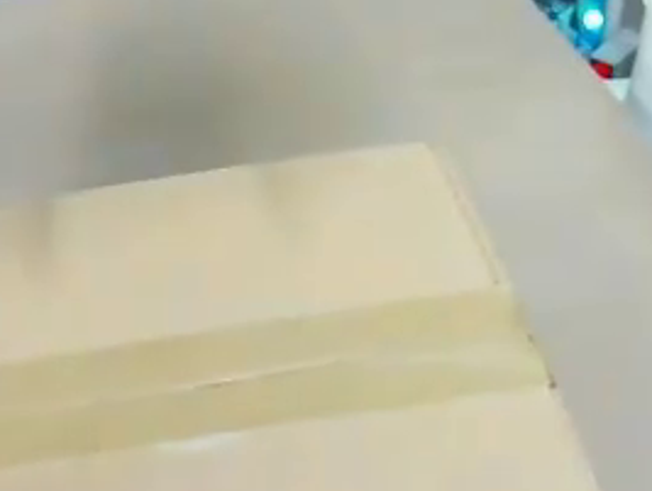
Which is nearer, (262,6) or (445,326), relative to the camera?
(445,326)

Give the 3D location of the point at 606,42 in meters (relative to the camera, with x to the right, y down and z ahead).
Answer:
(0.739, -0.543, 2.222)

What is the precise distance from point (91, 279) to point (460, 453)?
15.6cm

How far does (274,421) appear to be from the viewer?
10.86 inches

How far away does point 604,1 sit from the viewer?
2.17 m

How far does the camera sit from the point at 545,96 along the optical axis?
616mm

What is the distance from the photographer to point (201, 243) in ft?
1.13

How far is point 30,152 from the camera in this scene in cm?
59.2

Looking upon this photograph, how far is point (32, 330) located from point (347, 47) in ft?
1.39

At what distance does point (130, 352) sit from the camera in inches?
11.86

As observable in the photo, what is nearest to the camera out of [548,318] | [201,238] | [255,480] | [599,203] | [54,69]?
[255,480]

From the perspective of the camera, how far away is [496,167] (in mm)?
550

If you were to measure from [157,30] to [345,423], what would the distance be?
0.52 m

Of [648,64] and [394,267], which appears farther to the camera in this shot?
[648,64]

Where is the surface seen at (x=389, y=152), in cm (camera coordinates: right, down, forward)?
(2.8, -4.0, 38.4)

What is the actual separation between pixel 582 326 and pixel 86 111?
37.9cm

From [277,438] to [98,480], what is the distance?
0.06 m

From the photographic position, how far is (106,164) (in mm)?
573

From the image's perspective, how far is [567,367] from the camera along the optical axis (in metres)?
0.43

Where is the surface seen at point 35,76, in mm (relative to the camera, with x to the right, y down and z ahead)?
(-227, -140, 674)

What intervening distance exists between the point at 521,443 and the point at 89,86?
492 millimetres

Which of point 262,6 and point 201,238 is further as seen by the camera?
point 262,6

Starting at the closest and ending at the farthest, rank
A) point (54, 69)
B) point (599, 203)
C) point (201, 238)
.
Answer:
point (201, 238)
point (599, 203)
point (54, 69)
